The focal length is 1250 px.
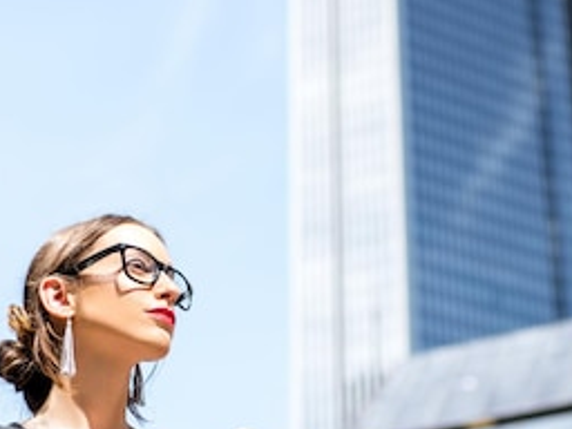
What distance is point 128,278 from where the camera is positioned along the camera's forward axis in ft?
9.63

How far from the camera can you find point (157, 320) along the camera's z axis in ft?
9.60

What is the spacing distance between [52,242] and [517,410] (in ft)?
134

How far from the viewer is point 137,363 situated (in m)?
3.01

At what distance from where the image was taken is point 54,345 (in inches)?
119

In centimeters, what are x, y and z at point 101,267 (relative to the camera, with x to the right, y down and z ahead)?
(-44, 12, 297)

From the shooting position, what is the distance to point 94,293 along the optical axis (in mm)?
2932

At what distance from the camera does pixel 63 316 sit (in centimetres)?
298

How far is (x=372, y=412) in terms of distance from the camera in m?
46.6

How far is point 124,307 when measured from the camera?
2.90 metres

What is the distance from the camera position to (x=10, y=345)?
3118mm

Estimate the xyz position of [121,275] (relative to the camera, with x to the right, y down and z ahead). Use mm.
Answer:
(-389, 145, 2940)

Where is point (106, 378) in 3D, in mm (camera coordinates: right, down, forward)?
(-429, 390, 2945)
